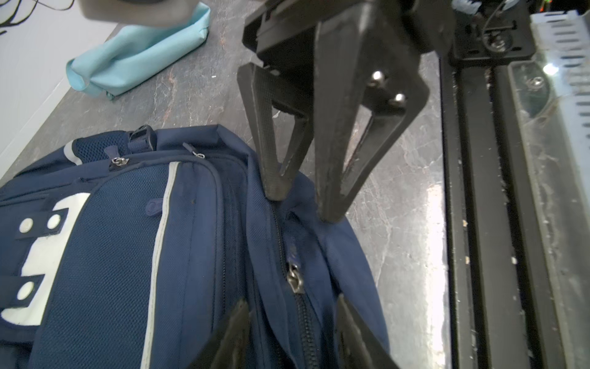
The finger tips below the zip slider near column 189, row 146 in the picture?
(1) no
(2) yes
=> 2
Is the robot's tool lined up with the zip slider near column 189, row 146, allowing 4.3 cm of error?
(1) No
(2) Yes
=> 1
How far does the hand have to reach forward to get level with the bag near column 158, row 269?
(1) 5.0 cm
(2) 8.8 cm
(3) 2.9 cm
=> 1
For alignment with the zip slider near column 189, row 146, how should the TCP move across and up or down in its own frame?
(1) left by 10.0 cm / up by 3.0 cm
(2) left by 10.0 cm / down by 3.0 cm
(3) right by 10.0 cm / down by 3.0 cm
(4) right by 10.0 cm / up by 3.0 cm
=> 1
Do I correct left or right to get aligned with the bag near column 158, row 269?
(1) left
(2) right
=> 1
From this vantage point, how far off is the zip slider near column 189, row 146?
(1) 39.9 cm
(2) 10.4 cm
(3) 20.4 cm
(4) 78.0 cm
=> 3
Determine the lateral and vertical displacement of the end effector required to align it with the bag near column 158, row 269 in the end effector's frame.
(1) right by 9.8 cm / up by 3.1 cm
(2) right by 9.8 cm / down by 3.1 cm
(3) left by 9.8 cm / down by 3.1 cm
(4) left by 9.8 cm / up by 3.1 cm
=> 3
